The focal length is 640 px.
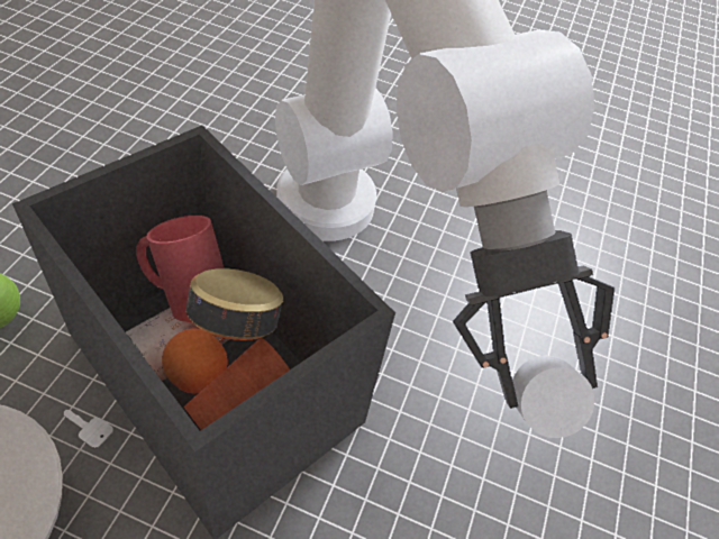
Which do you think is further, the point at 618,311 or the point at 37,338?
the point at 618,311

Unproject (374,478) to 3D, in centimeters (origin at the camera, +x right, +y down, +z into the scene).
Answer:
(1.6, 22.4, 68.4)

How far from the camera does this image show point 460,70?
1.495ft

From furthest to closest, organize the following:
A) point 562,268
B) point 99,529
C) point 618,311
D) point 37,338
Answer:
point 618,311, point 37,338, point 99,529, point 562,268

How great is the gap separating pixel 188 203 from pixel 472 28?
0.38m

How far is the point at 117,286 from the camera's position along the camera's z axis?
73.4 cm

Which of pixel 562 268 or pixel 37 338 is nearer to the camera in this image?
pixel 562 268

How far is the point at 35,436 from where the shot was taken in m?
0.62

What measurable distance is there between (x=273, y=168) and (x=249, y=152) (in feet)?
0.17

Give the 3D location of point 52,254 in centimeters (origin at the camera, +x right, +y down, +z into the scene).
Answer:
(-26.4, -1.3, 54.9)

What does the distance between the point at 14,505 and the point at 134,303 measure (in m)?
0.25

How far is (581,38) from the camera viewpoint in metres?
1.30

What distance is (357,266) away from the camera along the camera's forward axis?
2.830 ft

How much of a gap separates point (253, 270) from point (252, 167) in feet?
0.90

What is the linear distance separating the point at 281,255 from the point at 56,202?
216 mm

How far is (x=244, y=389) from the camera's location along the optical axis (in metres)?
0.62

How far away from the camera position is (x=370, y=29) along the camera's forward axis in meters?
0.65

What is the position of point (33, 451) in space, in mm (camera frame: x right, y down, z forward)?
(-321, 180, 630)

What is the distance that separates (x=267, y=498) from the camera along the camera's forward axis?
656mm

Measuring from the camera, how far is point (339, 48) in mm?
670

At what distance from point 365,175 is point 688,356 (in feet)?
1.63

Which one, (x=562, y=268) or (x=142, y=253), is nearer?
(x=562, y=268)

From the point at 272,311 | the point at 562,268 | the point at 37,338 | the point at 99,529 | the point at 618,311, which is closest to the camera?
the point at 562,268
